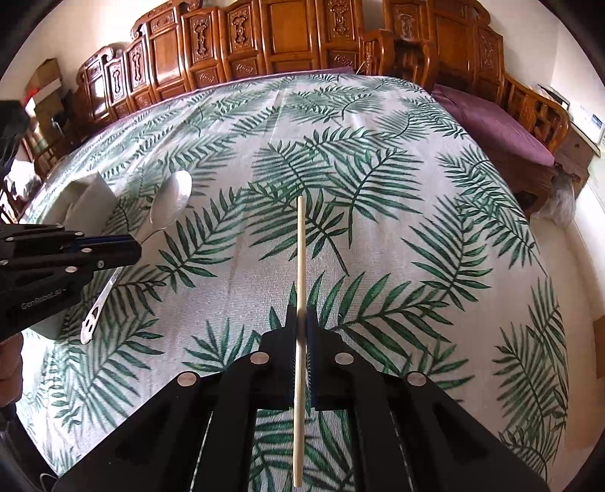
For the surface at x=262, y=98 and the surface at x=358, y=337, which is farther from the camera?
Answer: That's the surface at x=262, y=98.
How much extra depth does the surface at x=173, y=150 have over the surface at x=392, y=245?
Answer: About 12.0 centimetres further away.
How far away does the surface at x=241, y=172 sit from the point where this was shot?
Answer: It's roughly 22.5 centimetres from the lens.
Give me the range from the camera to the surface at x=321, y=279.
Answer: Around 15.2 centimetres.
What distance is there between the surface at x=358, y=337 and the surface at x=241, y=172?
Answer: Straight line: 19.0 centimetres.
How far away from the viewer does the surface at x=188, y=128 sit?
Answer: The depth is 32.5 centimetres.
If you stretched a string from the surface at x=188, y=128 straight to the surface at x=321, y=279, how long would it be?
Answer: It comes to 35.9 centimetres.
